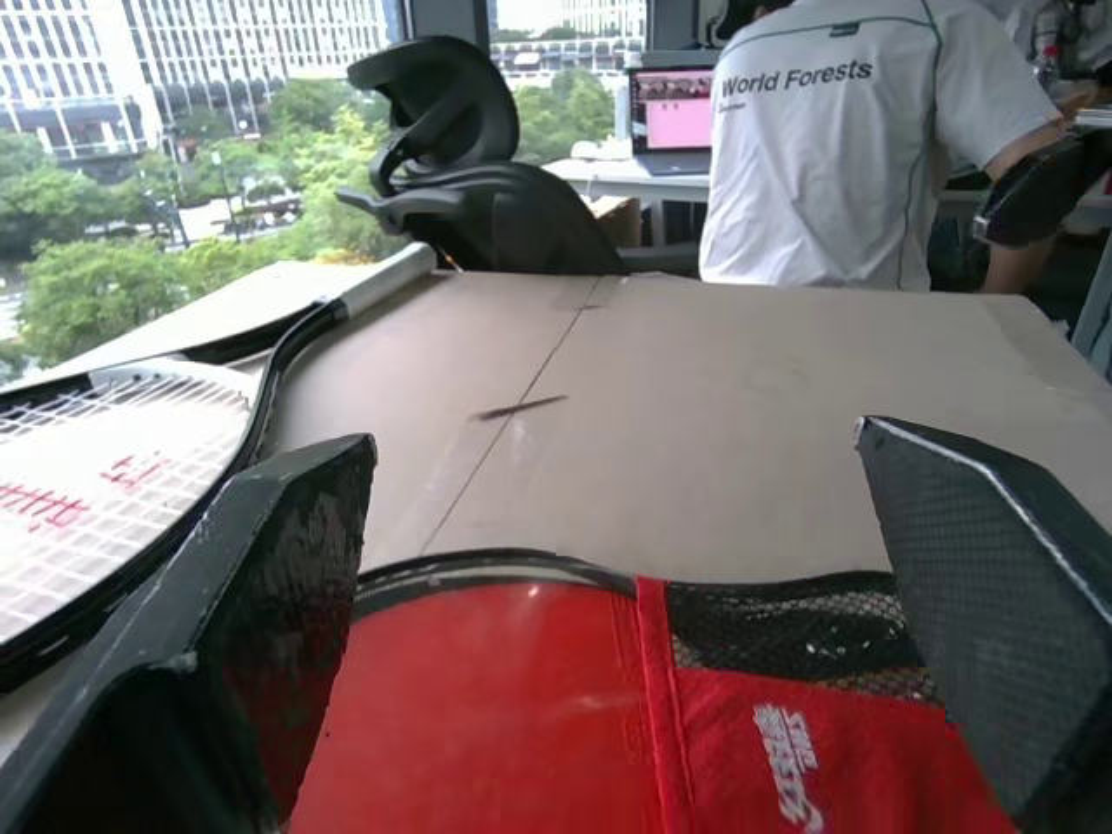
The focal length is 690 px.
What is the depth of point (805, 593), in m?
0.268
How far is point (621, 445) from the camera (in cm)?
39.3
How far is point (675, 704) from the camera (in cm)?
22.5
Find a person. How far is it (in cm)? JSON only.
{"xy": [852, 138], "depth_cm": 91.3}
